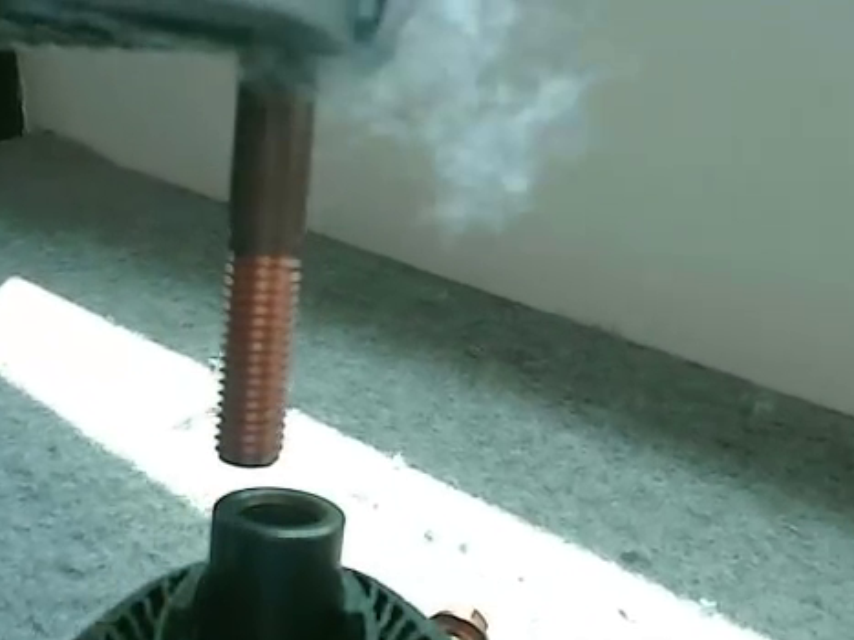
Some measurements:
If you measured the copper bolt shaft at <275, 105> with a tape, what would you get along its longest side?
Around 4.6 cm.
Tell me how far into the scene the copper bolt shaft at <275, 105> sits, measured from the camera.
Around 9.3 cm.
